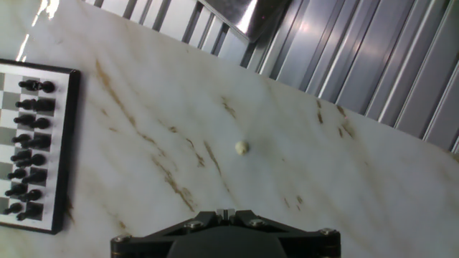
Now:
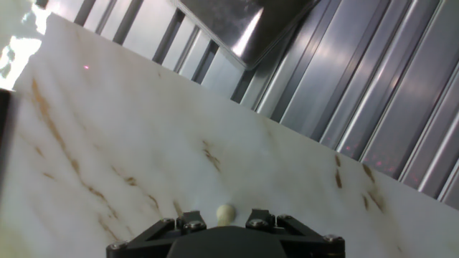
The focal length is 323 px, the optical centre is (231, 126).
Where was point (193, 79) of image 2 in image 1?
[211, 53]
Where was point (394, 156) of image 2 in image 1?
[359, 98]
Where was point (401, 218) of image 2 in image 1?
[367, 142]
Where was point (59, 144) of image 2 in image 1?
[119, 106]
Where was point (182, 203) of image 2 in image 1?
[210, 143]
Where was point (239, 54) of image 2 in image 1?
[244, 32]
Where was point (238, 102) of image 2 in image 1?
[245, 67]
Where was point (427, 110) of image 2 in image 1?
[381, 63]
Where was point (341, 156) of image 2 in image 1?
[321, 100]
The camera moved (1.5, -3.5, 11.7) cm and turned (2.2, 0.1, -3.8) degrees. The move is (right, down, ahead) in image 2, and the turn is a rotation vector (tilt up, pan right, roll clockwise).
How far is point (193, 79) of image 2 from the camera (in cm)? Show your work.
Same point in image 1: (211, 53)
Lens distortion: small
With the camera's turn undone = (211, 53) rotated by (-2.2, -0.1, 3.8) degrees = (215, 65)
Disparity in x = 215 - 193 = 22 px
Pixels from centre = 215 - 231 = -16 px
Depth = (focal length · move right - pixels from centre · move ahead) / disparity = (323 · 1.5 - (-16) · 11.7) / 22 = (484.5 - (-187.2)) / 22 = 671.7 / 22 = 30.5 cm
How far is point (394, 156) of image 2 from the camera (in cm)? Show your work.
Same point in image 1: (359, 98)
Lens distortion: small
With the camera's turn undone = (359, 98) rotated by (-2.2, -0.1, 3.8) degrees = (359, 119)
Disparity in y = 119 - 156 = -37 px
Pixels from centre = 119 - 126 = -7 px
Depth = (focal length · move down - pixels from centre · move ahead) / disparity = (323 · (-3.5) - (-7) · 11.7) / (-37) = (-1130.5 - (-81.9)) / (-37) = -1048.6 / (-37) = 28.3 cm
